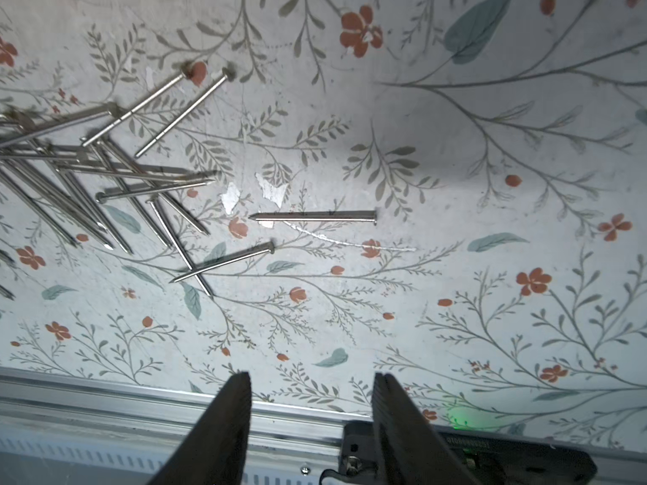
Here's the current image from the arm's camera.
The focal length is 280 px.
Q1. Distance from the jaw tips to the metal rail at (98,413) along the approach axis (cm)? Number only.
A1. 10

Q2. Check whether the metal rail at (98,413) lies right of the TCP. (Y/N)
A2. N

